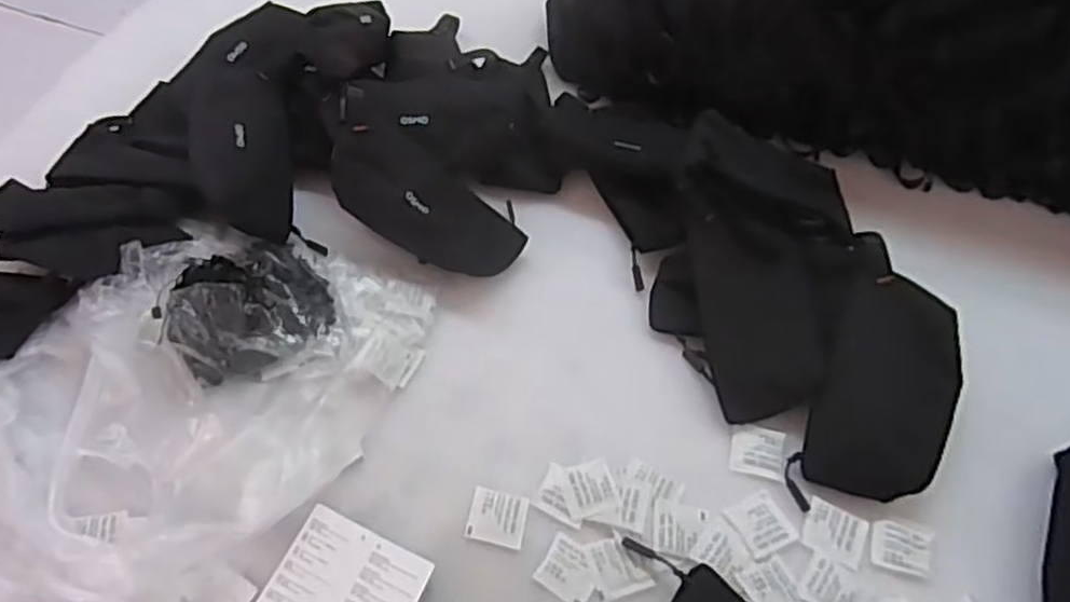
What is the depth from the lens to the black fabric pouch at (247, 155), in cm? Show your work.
Edge pixels: (246, 68), (244, 234)
Physical span across the line of sight ~ 16.3 cm
Apparent span = sqrt((246 - 244)**2 + (234 - 68)**2) = 166 px
Focal length ~ 770 px
Distance from the camera = focal length * physical span / apparent span = 770 * 16.3 / 166 = 75.6 cm
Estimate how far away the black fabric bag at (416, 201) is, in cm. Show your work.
Edge pixels: (335, 139), (507, 269)
Physical span across the line of sight ~ 20.1 cm
Apparent span = sqrt((507 - 335)**2 + (269 - 139)**2) = 216 px
Distance from the camera = focal length * physical span / apparent span = 770 * 20.1 / 216 = 71.7 cm
